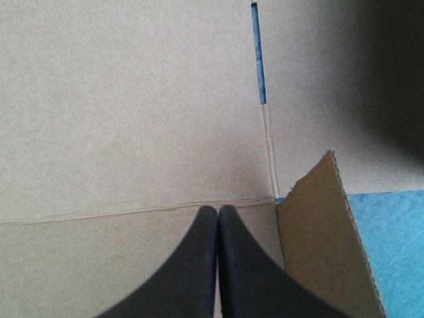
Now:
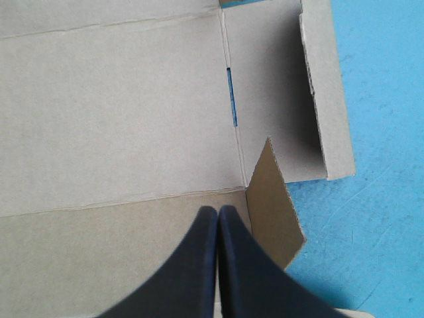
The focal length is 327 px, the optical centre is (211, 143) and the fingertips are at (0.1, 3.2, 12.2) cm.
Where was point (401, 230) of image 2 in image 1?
out of view
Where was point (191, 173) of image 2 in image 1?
[193, 175]
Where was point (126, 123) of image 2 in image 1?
[92, 97]
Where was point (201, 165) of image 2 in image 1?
[207, 164]
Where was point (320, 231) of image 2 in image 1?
[387, 264]
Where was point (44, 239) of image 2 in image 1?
out of view
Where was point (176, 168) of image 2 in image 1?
[171, 167]
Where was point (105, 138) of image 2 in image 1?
[62, 120]
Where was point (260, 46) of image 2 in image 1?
out of view
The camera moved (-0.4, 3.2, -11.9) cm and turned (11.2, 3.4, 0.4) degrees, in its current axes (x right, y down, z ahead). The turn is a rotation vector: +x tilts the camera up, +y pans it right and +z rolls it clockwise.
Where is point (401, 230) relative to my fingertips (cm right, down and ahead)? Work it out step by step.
Same point in image 1: out of view, so can't triangulate
Depth ≈ 31.4 cm
Right of the camera ≈ 18.1 cm
Down from the camera ≈ 8.2 cm
From the fingertips = (right, down, depth) − fingertips = (18.1, 8.2, 31.4) − (0.1, 3.2, 12.2) = (18.0, 5.0, 19.2) cm
Between the fingers? no
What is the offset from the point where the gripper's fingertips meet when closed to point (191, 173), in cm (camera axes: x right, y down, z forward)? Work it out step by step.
Same point in image 1: (193, 175)
Lens distortion: small
Corrected for the turn = (193, 175) rotated by (-11.2, -3.4, -0.4) degrees = (173, 242)
Disparity in y = 242 − 173 = 69 px
Pixels from centre = 242 − 143 = 99 px
Depth = (focal length × move down − pixels from centre × move ahead) / disparity = (327 × 3.2 − 99 × (-11.9)) / 69 = (1046.4 − (-1178.1)) / 69 = 2224.5 / 69 = 32.2 cm
Right of the camera = (x − centre x) × depth / focal length = (191 − 211) × 32.2 / 327 = -2.0 cm
Down from the camera = (y − centre y) × depth / focal length = (173 − 143) × 32.2 / 327 = 3.0 cm
From the fingertips = (right, down, depth) − fingertips = (-2.0, 3.0, 32.2) − (0.1, 3.2, 12.2) = (-2.1, -0.2, 20.0) cm
Between the fingers? no
